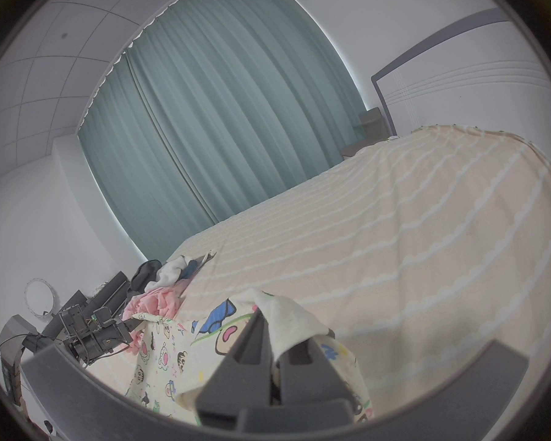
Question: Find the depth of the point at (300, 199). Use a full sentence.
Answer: The photo places the point at (300, 199) at a depth of 782 mm.

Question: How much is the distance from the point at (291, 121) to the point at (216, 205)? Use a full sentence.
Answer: The straight-line distance between the point at (291, 121) and the point at (216, 205) is 1047 mm.

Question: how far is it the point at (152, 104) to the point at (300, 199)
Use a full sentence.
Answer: The segment joining the point at (152, 104) and the point at (300, 199) has a length of 1740 mm.

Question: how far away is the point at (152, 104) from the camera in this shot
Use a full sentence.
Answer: Looking through the camera, the point at (152, 104) is about 1091 mm away.

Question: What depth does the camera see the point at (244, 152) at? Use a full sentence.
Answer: The photo places the point at (244, 152) at a depth of 1286 mm.

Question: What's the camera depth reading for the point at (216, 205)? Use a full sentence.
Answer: Relative to the camera, the point at (216, 205) sits at a depth of 1534 mm.

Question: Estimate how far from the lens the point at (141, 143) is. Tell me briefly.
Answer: The depth of the point at (141, 143) is 1272 mm.

